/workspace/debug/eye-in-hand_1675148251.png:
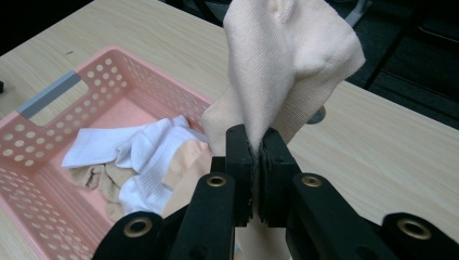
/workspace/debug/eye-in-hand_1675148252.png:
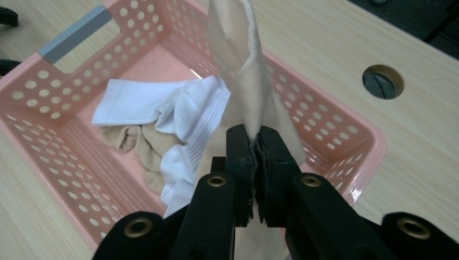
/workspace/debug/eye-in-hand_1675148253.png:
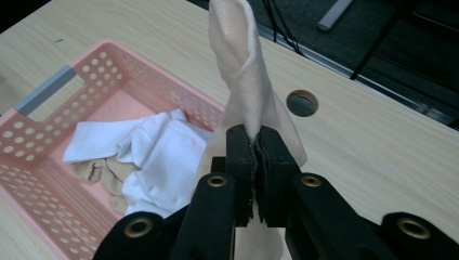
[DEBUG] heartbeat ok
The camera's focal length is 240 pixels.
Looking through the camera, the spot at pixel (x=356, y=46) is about 120.0 cm away.
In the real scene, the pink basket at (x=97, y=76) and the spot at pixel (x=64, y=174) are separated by 14.4 cm, point to point.
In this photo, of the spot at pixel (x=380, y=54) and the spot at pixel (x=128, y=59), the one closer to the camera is the spot at pixel (x=128, y=59).
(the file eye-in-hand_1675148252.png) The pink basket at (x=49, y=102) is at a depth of 25.4 cm.
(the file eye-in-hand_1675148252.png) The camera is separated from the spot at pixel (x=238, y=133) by 10.4 cm.
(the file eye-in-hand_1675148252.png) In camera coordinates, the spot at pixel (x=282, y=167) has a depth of 7.6 cm.
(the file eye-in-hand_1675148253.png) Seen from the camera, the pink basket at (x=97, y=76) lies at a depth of 33.8 cm.
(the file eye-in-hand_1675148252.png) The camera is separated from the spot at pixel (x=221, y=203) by 6.2 cm.
